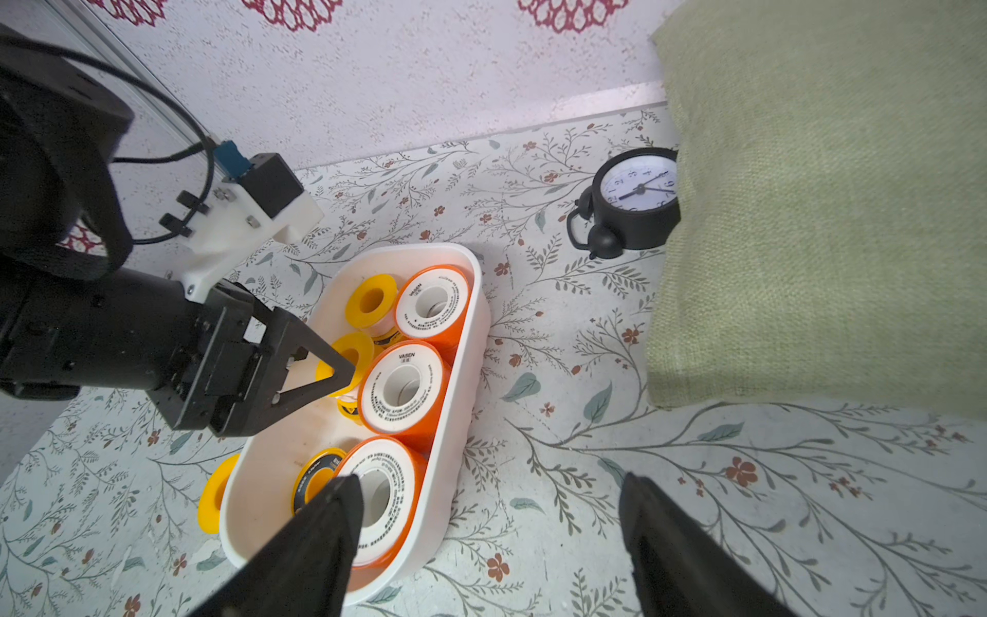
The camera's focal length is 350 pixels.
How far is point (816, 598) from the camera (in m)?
0.175
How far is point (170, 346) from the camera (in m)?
0.179
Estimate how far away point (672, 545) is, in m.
0.073
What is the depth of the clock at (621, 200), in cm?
32.8
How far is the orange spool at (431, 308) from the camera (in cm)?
31.0
